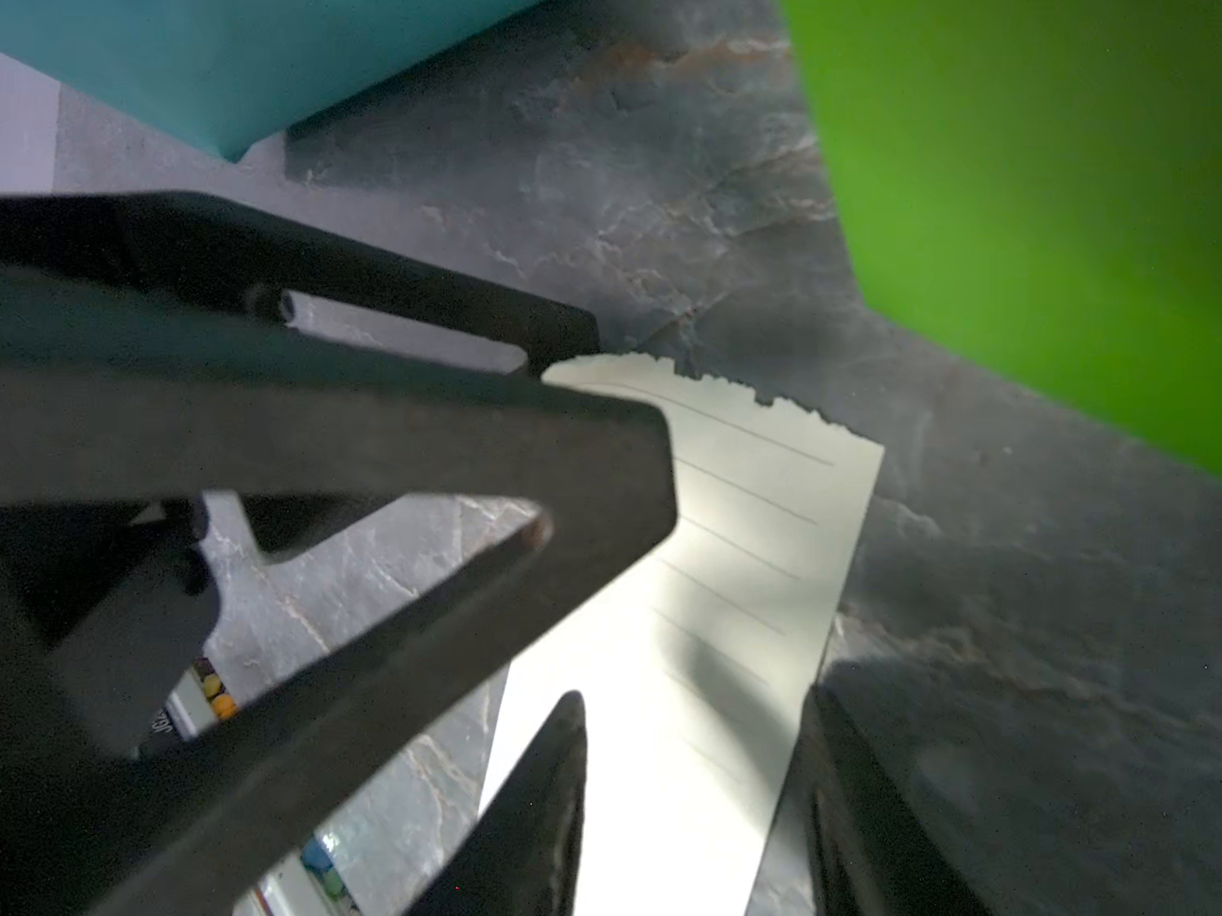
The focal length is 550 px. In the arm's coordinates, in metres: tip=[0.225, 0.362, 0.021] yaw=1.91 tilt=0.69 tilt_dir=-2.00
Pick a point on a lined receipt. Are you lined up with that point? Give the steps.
Lined receipt: at (690, 653)
Where the gripper would land, going straight down: (730, 695)
Offset right in the image ≈ -0.010 m
Offset up in the image ≈ 0.006 m
Image right, in the arm's axes = (cos(yaw), sin(yaw)) = (cos(1.91), sin(1.91)) = (-0.333, 0.943)
Image up, in the arm's axes = (-sin(yaw), cos(yaw)) = (-0.943, -0.333)
Move = offset right × image right + offset up × image up = -0.010 × (-0.333, 0.943) + 0.006 × (-0.943, -0.333) = (-0.002, -0.011) m
Target = tip + move = (0.225, 0.362) + (-0.002, -0.011) = (0.223, 0.351) m
Length of the move = √((-0.002)² + (-0.011)²) = 0.011 m
Lined up (within 0.02 m)? 0.011 < 0.02, so yes
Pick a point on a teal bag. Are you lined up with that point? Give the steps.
Teal bag: at (217, 33)
Where the gripper would land, going straight down: (730, 695)
Offset right in the image ≈ -0.118 m
Offset up in the image ≈ 0.135 m
Image right, in the arm's axes = (cos(yaw), sin(yaw)) = (cos(1.91), sin(1.91)) = (-0.333, 0.943)
Image up, in the arm's axes = (-sin(yaw), cos(yaw)) = (-0.943, -0.333)
Move = offset right × image right + offset up × image up = -0.118 × (-0.333, 0.943) + 0.135 × (-0.943, -0.333) = (-0.088, -0.156) m
Target = tip + move = (0.225, 0.362) + (-0.088, -0.156) = (0.137, 0.206) m
Length of the move = √((-0.088)² + (-0.156)²) = 0.179 m
Lined up (within 0.02 m)? 0.179 ≥ 0.02, so no
